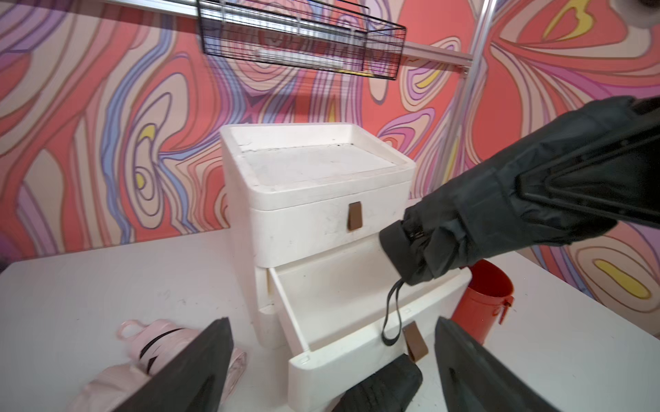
[request] Checking alignment with the dark strap handle at (388, 341): does the arm go left or right?
[reply] right
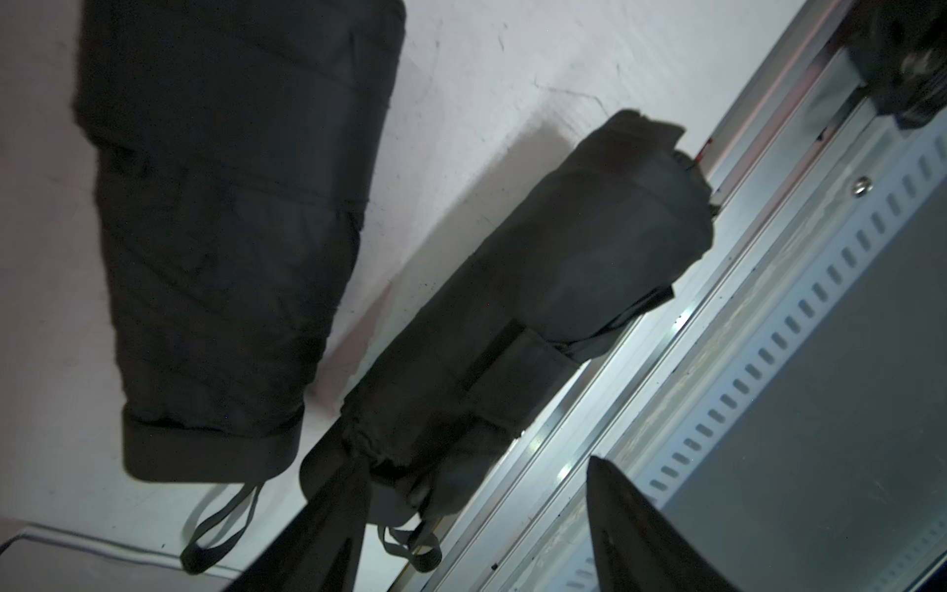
[request] Checking alignment with the dark strap handle at (199, 558): does the arm go left or right?
[reply] left
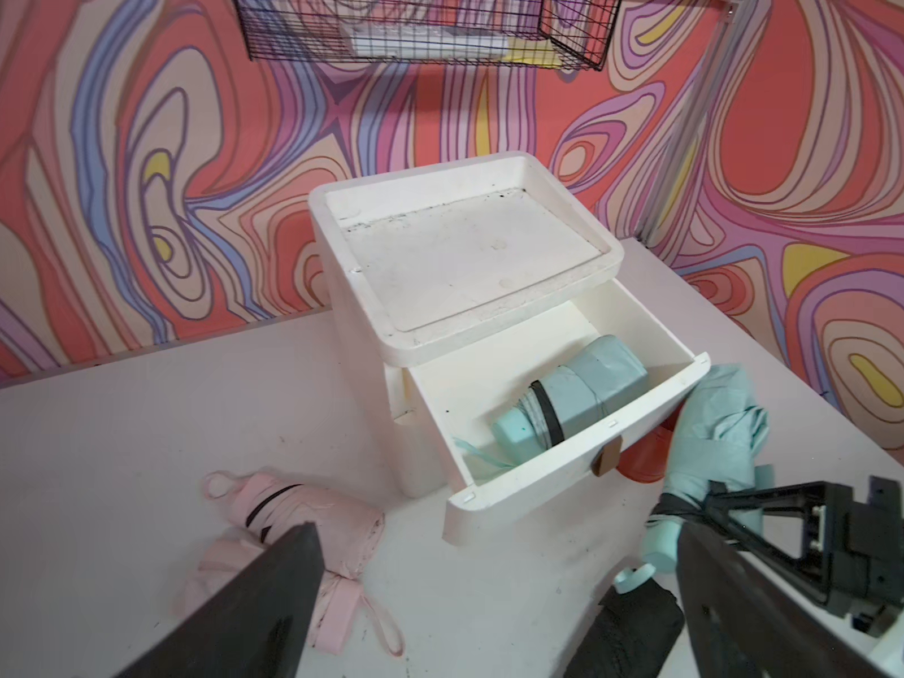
[request] Checking alignment with the drawer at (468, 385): does the arm go left or right?
[reply] left
